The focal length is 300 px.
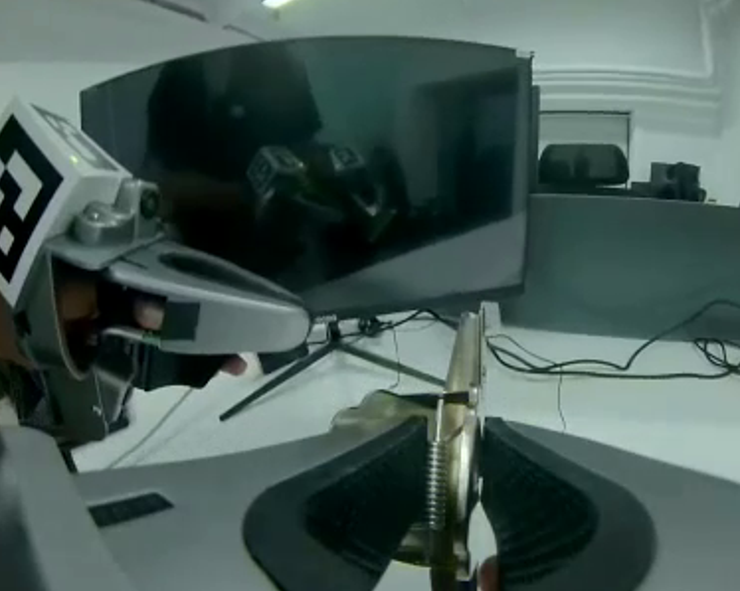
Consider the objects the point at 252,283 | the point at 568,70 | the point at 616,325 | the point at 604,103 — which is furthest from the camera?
the point at 604,103

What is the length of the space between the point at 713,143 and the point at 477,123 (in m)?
3.62

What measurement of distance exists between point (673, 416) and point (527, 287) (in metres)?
0.31

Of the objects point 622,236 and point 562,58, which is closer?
point 622,236

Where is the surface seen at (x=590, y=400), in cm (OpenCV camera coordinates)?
(28.2, 14.9, 31.4)

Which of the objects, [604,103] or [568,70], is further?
[604,103]

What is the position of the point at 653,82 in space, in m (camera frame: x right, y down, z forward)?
(2.439, -2.005, 1.502)

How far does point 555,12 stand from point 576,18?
22.1cm

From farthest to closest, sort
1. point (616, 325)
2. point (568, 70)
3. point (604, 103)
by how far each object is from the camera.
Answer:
1. point (604, 103)
2. point (568, 70)
3. point (616, 325)

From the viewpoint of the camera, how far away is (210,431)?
40.1cm

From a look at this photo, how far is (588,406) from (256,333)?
0.39m

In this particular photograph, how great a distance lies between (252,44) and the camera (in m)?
0.29

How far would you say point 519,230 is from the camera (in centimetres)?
39.0

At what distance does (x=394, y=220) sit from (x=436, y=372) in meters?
0.24

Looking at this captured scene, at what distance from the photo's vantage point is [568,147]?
886 mm

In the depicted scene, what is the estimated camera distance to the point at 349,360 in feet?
1.70

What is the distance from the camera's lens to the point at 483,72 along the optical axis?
30.2cm

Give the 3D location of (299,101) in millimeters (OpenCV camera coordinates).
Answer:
(-93, -220, 318)

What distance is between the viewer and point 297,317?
16.8 cm

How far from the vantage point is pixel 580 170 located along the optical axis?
0.87 m

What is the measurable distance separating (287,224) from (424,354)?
29.7 centimetres

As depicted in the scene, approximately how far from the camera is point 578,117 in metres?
2.34
